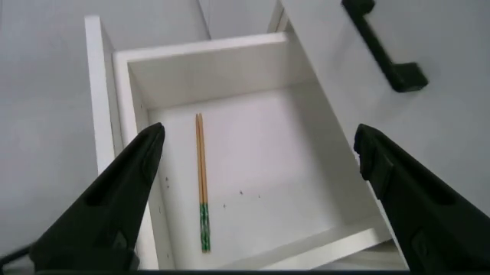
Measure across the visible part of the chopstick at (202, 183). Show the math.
Real size ≈ 23.8 cm
Edges: (199, 114), (206, 252)
Apparent size = √((206 - 199)² + (252 - 114)²) = 138 px
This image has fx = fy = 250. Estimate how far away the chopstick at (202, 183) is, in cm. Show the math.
Depth = focal length × real size / apparent size = 250 × 23.8 / 138 = 43.1 cm
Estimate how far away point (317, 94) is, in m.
0.508
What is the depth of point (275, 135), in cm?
47.0
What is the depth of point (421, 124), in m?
0.194
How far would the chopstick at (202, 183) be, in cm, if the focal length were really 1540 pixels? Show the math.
Depth = focal length × real size / apparent size = 1540 × 23.8 / 138 = 265.6 cm
